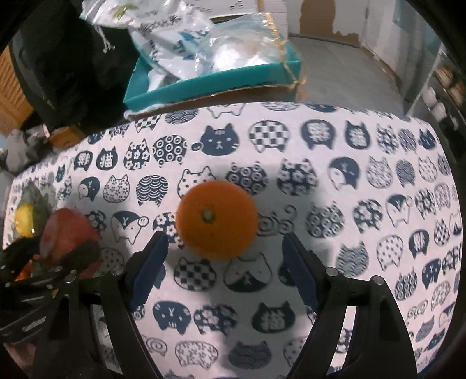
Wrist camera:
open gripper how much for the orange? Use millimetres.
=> 59
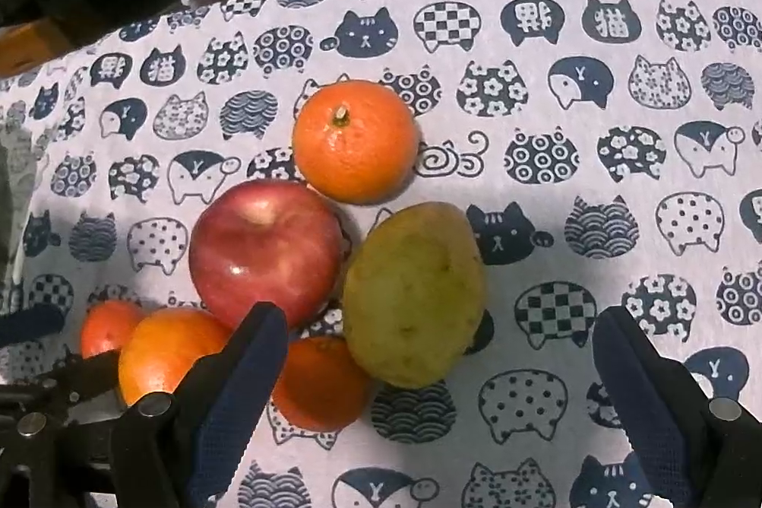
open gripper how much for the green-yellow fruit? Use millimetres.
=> 59
